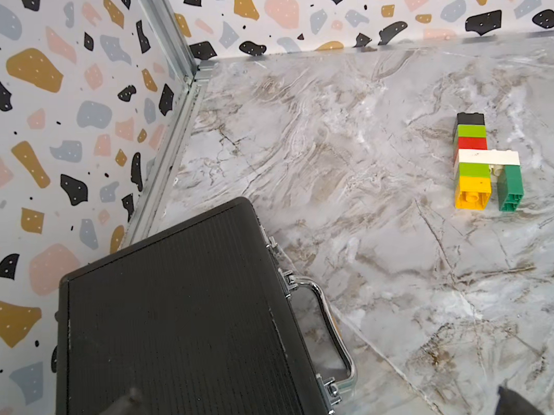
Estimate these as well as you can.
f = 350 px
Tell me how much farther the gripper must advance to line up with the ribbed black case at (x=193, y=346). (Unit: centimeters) about 14.9 cm
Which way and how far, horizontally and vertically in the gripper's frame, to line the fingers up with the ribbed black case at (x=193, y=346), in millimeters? left by 104 mm / down by 135 mm
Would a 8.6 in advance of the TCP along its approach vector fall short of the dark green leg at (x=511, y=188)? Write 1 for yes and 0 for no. 1
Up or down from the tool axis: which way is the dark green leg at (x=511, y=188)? down
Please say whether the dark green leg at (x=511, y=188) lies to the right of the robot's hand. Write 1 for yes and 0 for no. 1
